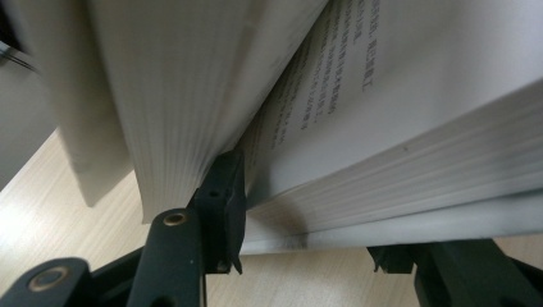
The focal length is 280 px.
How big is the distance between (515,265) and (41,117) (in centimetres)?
154.2

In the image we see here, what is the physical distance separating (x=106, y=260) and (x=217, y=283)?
11.2cm

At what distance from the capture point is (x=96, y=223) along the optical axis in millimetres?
258

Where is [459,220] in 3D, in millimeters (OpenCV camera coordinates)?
(37, 13, 55)

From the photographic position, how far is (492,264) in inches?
2.12

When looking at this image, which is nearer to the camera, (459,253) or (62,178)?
(459,253)

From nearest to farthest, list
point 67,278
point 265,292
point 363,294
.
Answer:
1. point 67,278
2. point 363,294
3. point 265,292

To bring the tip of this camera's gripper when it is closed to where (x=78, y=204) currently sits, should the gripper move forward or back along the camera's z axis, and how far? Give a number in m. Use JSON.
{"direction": "forward", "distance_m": 0.168}

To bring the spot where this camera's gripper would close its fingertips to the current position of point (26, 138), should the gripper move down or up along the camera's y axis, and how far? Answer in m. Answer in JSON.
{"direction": "up", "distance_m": 0.071}

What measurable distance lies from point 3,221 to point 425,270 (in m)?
0.437

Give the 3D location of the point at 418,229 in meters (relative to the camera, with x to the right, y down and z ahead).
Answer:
(0.033, 0.017, 0.062)

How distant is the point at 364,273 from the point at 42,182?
1.226 ft

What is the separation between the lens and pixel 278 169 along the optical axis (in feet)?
0.290

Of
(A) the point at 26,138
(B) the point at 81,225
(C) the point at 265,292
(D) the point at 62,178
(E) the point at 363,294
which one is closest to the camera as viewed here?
(E) the point at 363,294

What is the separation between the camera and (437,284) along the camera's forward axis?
0.209 ft

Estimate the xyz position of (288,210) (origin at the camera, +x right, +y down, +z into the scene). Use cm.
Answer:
(0.5, 1.8, 8.9)

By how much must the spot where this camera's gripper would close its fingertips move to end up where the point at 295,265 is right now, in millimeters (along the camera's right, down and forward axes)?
(5, 60, 54)

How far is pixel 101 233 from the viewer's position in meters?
0.248

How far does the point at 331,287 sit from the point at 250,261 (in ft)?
0.176

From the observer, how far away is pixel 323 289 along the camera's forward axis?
15.5cm

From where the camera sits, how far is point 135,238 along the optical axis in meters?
0.230

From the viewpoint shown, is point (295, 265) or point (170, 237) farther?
point (295, 265)

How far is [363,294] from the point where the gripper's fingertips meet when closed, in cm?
8.4

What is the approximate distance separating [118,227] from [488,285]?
0.264 metres

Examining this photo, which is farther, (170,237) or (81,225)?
(81,225)

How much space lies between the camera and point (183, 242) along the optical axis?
61mm

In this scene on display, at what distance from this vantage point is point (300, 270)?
0.165 m
